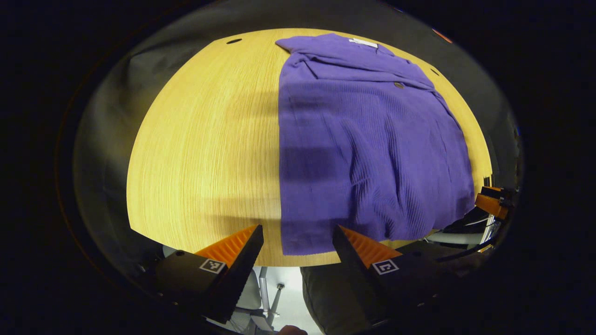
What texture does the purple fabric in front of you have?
Ribbed, with fine lines
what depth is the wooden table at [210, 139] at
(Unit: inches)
9.1 inches
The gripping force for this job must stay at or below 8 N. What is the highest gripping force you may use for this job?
The highest gripping force I may use is 8 N.
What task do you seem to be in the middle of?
Folding a garment
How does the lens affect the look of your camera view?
It's a wide fisheye view with strong curved distortion and dark edges.
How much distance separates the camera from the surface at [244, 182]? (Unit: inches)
8.9 inches
